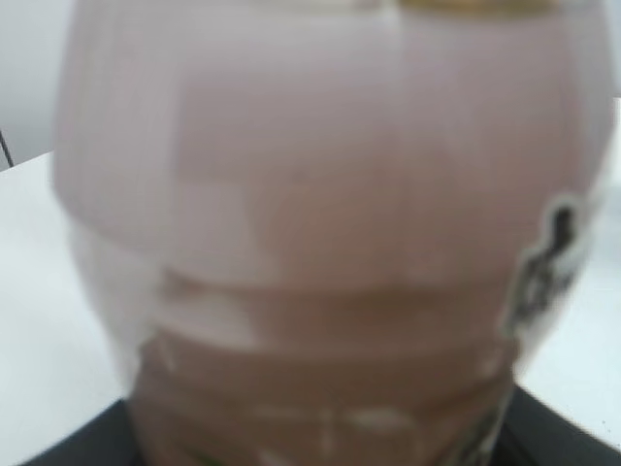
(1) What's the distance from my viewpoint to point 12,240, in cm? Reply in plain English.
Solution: That's 28.5 cm.
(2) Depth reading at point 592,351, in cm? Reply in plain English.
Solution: Around 20.7 cm.
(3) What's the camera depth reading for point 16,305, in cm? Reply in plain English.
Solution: 24.1 cm or so.
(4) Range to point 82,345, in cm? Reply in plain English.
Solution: It's roughly 22.0 cm from the lens.
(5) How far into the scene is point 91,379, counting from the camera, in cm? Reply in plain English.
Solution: The camera is 20.5 cm from point 91,379.
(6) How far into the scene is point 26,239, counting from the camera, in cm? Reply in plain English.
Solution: Roughly 28.5 cm from the viewpoint.
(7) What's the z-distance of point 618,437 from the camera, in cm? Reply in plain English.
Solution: Around 17.5 cm.
